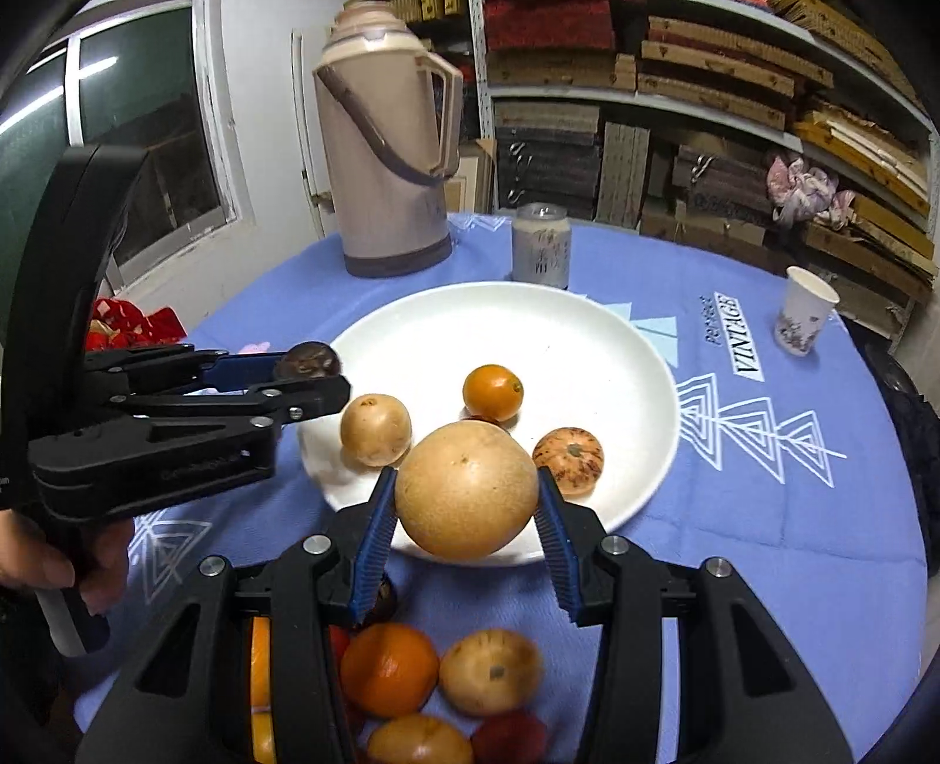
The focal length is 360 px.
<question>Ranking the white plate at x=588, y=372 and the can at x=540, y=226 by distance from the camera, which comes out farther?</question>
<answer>The can</answer>
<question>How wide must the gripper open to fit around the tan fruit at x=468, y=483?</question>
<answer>4.2 cm</answer>
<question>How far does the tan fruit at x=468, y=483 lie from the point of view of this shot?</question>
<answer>9.6 cm</answer>
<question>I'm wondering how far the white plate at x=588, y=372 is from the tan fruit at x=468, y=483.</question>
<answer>20.1 cm</answer>
